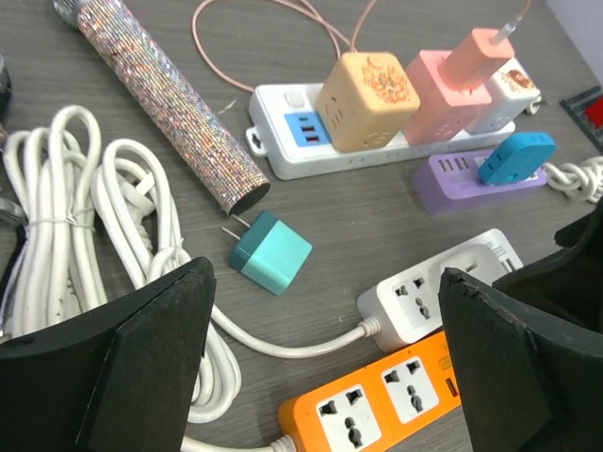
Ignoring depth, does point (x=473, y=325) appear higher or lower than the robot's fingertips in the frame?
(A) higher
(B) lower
(B) lower
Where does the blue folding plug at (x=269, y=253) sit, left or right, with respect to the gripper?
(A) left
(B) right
(A) left
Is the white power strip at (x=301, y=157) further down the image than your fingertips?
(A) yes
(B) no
(B) no
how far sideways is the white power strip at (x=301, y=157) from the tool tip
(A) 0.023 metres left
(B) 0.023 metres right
(A) 0.023 metres left
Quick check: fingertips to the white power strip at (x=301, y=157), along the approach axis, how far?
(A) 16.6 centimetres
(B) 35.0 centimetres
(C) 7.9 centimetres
(A) 16.6 centimetres
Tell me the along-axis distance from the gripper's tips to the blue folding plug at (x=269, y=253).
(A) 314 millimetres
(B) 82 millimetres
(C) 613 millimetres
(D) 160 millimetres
(B) 82 millimetres
